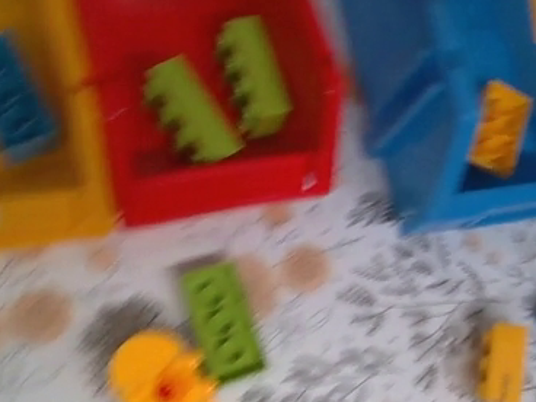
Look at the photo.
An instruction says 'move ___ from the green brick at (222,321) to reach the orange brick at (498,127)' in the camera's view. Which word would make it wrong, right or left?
left
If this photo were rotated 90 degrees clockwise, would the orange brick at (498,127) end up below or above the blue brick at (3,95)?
below
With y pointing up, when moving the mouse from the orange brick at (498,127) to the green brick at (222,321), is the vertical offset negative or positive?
negative
